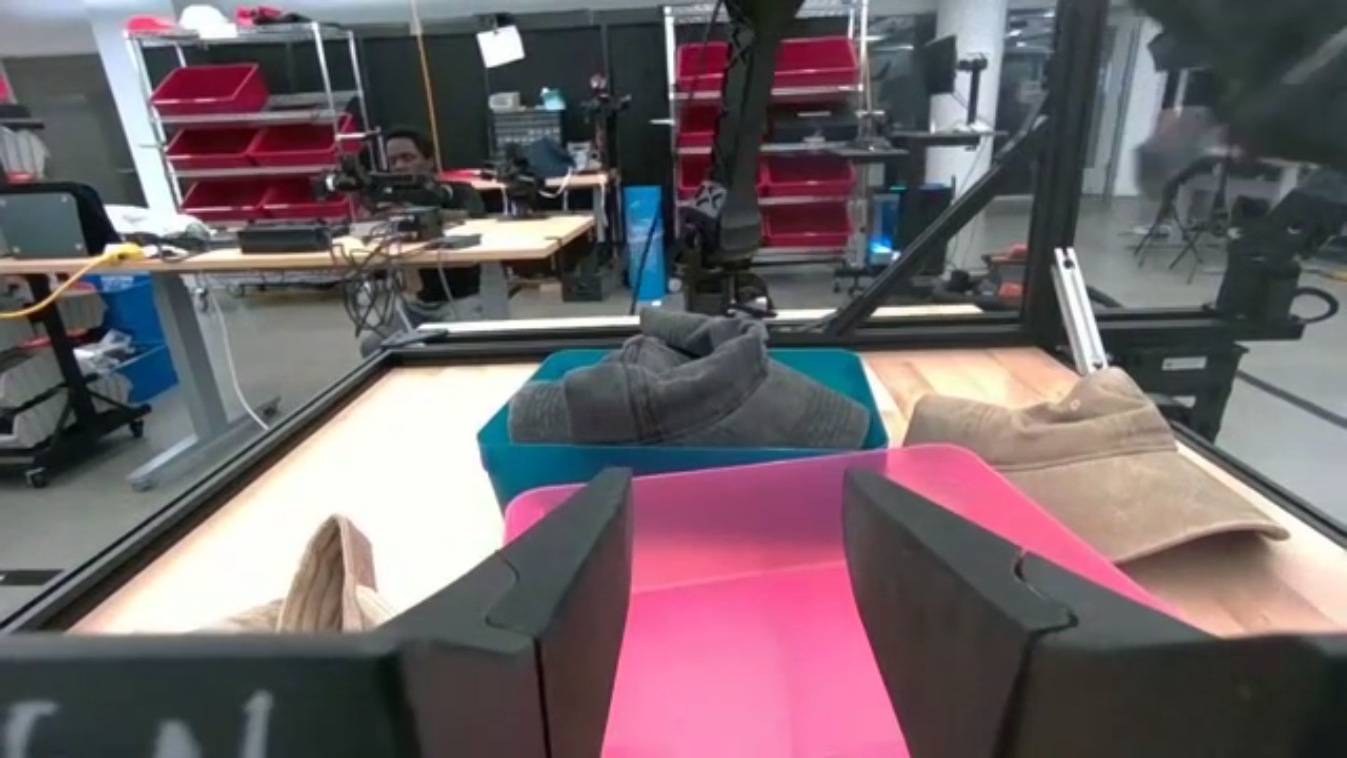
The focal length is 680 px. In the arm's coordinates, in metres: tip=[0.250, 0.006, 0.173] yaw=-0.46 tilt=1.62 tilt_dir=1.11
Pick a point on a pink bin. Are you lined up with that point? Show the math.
Pink bin: at (735, 611)
Going straight down, the gripper lands: below the image
Error right in the image ≈ 0.014 m
Error up in the image ≈ 0.220 m
Image right, in the arm's axes = (cos(yaw), sin(yaw)) = (cos(-0.46), sin(-0.46)) = (0.896, -0.444)
Image up, in the arm's axes = (-sin(yaw), cos(yaw)) = (0.444, 0.896)
Move = error right × image right + error up × image up = 0.014 × (0.896, -0.444) + 0.220 × (0.444, 0.896) = (0.110, 0.191) m
Goal = tip + move = (0.250, 0.006) + (0.110, 0.191) = (0.360, 0.197) m
Distance to move = √(0.110² + 0.191²) = 0.220 m
Lined up (within 0.02 m)? 0.220 ≥ 0.02, so no
